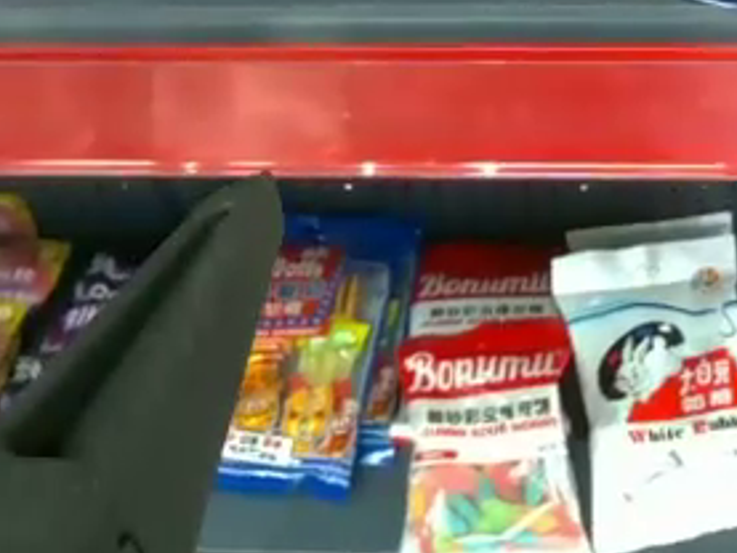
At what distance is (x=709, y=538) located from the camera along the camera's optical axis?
554 millimetres

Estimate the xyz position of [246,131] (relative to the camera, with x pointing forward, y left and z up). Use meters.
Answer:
(0.275, 0.035, 0.044)

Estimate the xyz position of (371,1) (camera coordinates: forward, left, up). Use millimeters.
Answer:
(276, -1, 86)

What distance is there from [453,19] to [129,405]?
197mm

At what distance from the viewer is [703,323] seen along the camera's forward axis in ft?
1.985

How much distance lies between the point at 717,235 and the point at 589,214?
10.9cm

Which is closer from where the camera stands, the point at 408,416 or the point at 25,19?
the point at 25,19

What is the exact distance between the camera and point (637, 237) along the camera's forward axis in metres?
0.676

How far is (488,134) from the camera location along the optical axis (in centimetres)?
26.0

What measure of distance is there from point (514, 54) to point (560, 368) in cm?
39.3

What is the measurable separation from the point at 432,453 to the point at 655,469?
5.96 inches

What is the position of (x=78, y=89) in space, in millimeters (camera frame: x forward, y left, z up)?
(283, 84, 56)

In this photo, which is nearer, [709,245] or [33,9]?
[33,9]

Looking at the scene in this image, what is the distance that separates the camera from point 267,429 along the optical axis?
641mm

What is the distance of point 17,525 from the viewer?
3.12 inches

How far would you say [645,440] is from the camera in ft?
1.892

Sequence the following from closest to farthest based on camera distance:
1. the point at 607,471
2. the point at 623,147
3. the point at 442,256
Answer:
1. the point at 623,147
2. the point at 607,471
3. the point at 442,256

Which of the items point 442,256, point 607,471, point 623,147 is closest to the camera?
point 623,147

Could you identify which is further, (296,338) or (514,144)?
(296,338)

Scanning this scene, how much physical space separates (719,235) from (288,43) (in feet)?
1.629

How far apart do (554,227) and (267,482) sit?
1.005ft

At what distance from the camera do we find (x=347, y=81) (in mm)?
261

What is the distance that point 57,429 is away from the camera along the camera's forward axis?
0.089 metres
